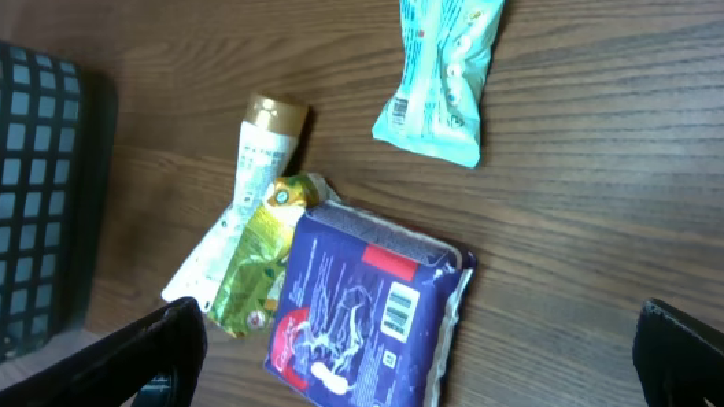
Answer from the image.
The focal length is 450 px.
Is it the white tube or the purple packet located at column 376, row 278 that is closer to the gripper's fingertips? the purple packet
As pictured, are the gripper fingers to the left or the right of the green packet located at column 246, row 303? right
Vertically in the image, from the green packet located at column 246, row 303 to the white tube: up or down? up
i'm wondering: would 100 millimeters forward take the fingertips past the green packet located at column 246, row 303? no
